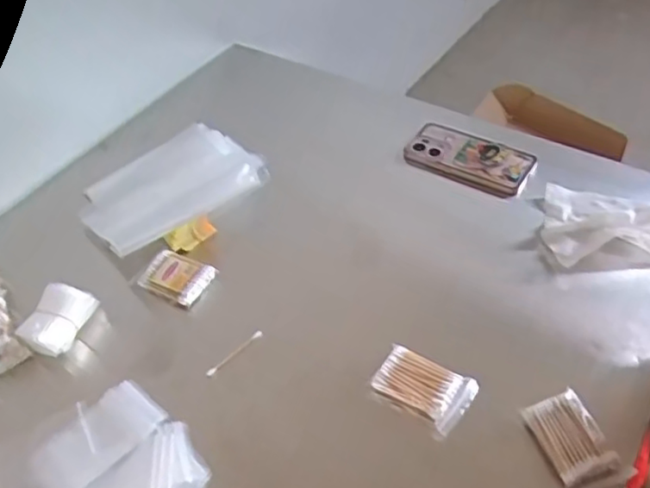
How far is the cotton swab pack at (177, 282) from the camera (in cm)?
74.1
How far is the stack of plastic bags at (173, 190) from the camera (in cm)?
81.7
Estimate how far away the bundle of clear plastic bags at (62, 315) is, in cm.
70.0
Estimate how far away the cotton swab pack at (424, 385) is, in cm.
62.4
